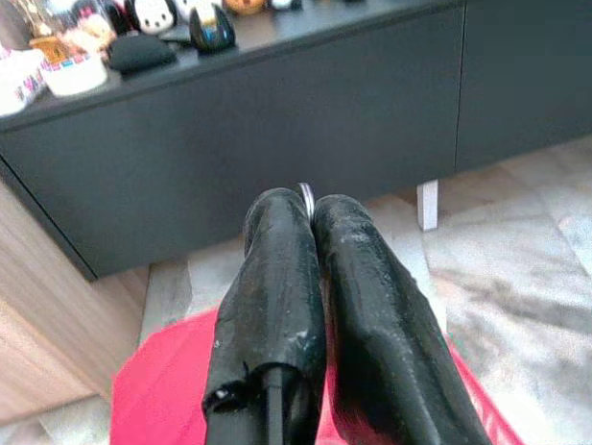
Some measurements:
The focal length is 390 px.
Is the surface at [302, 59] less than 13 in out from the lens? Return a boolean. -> false
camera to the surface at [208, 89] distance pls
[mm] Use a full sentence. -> The surface at [208, 89] has a depth from the camera of 614 mm.
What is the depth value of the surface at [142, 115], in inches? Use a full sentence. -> From where the picture was taken, the surface at [142, 115] is about 24.3 in away.
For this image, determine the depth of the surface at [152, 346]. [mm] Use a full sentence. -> The estimated depth of the surface at [152, 346] from the camera is 344 mm.
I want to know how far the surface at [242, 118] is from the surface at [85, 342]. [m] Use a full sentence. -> distance from the surface at [242, 118] to the surface at [85, 342] is roughly 0.505 m
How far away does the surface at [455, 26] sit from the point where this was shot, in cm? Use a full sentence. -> The camera sees the surface at [455, 26] at a depth of 62.5 cm.
